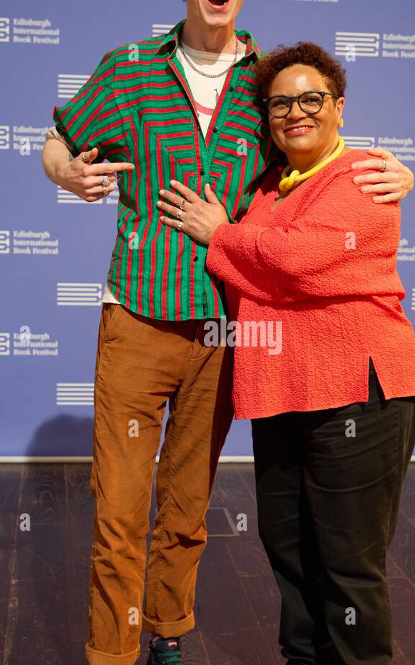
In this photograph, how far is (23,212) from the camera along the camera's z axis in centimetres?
434

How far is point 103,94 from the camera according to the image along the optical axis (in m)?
2.26

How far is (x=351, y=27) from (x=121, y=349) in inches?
102

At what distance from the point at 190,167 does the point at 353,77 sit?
2.35 m

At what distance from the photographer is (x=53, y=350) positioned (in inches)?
174

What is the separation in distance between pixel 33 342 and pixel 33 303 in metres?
0.16

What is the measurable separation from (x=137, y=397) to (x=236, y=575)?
1172mm

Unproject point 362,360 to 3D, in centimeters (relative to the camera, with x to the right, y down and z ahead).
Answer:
(31, 6, 208)

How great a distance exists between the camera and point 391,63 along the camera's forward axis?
4.41 m

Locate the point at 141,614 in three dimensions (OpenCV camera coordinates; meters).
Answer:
(-0.16, 0.68, 2.50)

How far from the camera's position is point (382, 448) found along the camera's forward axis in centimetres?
212

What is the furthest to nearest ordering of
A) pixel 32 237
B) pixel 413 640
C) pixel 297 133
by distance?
pixel 32 237
pixel 413 640
pixel 297 133

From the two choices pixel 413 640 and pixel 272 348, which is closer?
pixel 272 348

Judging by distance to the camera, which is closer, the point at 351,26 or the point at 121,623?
the point at 121,623

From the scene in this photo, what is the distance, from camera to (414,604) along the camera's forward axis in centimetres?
307

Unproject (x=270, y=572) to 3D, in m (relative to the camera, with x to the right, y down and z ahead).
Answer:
(0.20, 0.76, 3.27)

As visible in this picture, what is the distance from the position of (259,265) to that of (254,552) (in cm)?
160

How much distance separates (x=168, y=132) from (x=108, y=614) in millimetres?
1067

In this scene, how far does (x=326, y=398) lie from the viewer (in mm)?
2078

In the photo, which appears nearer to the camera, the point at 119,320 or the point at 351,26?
the point at 119,320

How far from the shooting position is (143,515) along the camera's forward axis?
2.34m

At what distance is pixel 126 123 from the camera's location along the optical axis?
2.26m

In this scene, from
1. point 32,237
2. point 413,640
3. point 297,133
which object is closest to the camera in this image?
point 297,133
